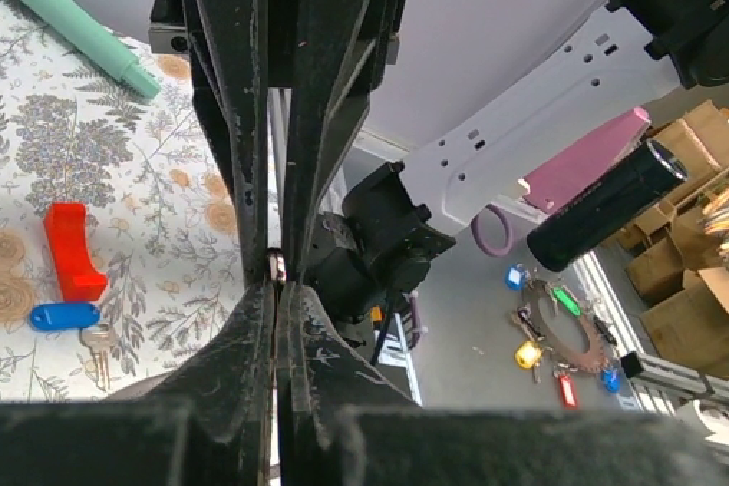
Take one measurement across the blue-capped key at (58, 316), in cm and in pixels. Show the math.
Physical span ≈ 4.6 cm
Opposite edges: (30, 316), (99, 316)
Apparent span = 99 - 30 = 69 px
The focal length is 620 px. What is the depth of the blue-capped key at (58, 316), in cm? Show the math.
Depth = focal length · physical span / apparent span = 620 · 4.6 / 69 = 41.3 cm
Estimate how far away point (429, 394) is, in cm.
58.3
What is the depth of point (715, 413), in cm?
82.8
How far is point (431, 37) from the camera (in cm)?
75.8
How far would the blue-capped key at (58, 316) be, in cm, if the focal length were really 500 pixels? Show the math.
Depth = focal length · physical span / apparent span = 500 · 4.6 / 69 = 33.3 cm
